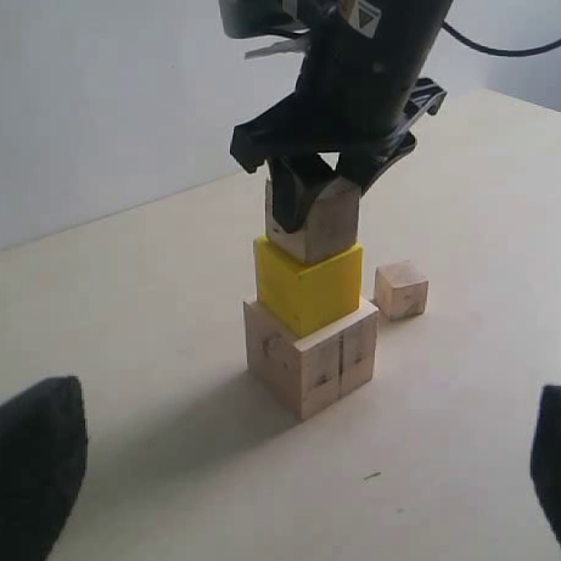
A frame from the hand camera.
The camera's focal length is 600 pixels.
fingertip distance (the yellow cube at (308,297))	12 inches
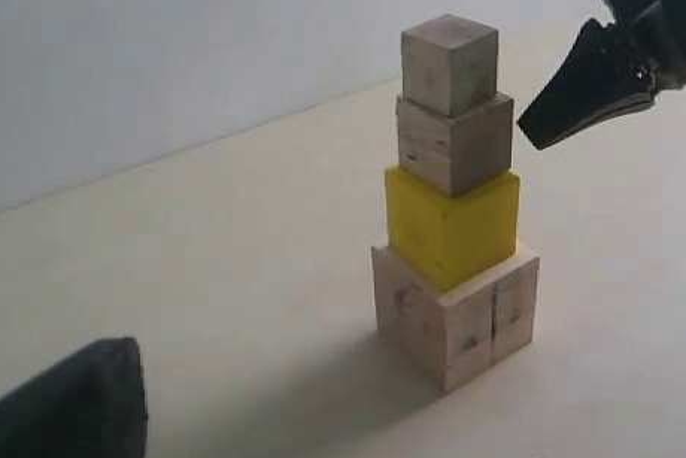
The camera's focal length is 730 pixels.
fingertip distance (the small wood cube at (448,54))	11 inches
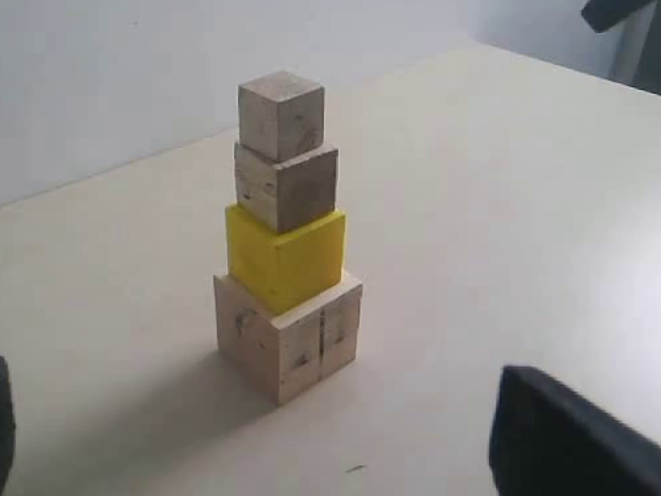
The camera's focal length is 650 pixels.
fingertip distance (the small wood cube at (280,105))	11 inches
